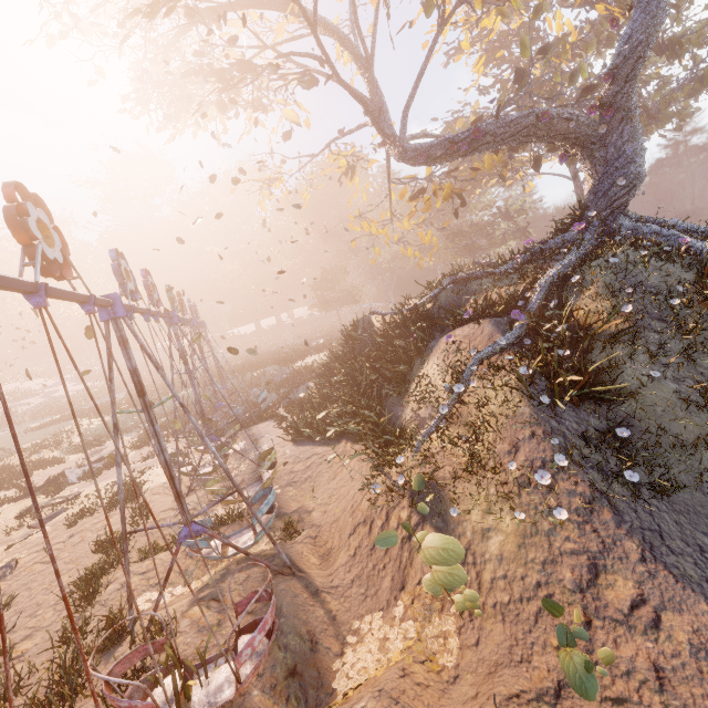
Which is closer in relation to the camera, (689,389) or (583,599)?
(583,599)

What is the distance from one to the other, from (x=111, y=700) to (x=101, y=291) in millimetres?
73826

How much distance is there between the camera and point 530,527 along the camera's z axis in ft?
20.7

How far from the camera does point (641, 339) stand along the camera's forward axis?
27.8 ft

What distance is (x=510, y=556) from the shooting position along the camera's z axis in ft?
20.1

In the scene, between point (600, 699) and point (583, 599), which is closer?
point (600, 699)

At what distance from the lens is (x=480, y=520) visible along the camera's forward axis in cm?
679

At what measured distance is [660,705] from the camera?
4.25m

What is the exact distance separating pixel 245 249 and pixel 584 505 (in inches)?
2828

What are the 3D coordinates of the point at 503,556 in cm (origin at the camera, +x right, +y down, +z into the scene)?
(262, 354, 618)

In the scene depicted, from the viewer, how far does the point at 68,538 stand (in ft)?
37.4

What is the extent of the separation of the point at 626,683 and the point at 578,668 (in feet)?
5.66

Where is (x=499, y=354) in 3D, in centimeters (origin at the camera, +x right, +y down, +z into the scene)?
(414, 2, 1009)

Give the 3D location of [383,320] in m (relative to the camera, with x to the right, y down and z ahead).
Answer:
(1.18, -1.36, 14.23)

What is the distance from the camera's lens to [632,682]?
4.50 metres

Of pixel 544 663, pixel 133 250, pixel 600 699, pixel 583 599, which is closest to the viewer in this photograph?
pixel 600 699

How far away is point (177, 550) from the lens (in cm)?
671

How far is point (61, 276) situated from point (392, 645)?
751cm

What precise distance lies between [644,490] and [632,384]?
7.63 feet

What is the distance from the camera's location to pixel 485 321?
1143 cm

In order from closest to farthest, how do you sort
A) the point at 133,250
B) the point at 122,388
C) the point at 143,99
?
the point at 143,99 < the point at 122,388 < the point at 133,250

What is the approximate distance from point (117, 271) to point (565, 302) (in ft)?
37.8
